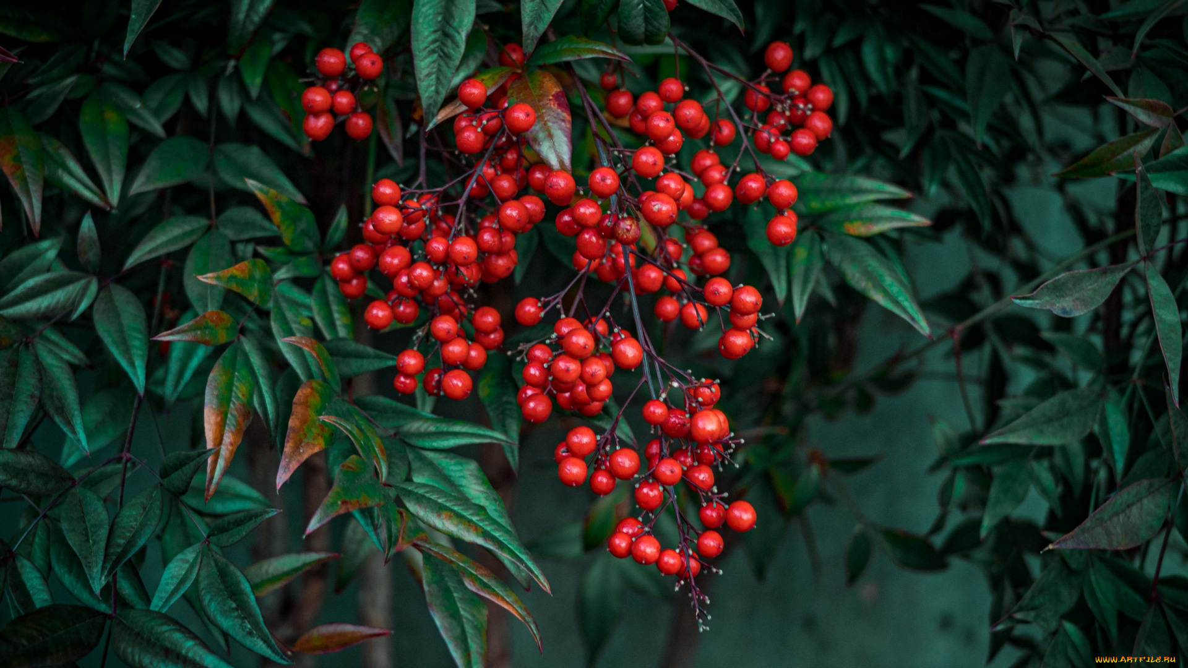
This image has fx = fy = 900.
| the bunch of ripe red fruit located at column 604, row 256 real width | 12 cm |
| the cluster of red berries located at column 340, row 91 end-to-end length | 3 cm |
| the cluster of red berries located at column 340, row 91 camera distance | 23 cm |
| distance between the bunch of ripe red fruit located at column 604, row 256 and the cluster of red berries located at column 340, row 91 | 8 cm |
